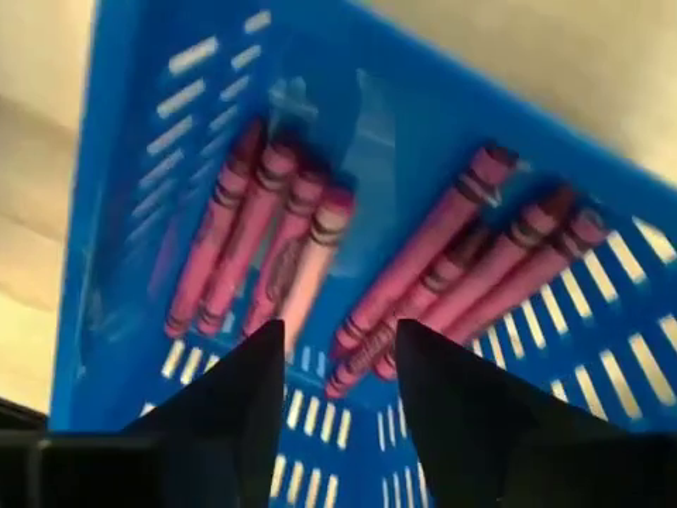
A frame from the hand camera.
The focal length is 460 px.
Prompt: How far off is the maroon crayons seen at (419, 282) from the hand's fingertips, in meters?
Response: 0.031 m.

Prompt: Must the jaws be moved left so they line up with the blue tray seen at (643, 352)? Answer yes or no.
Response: No.

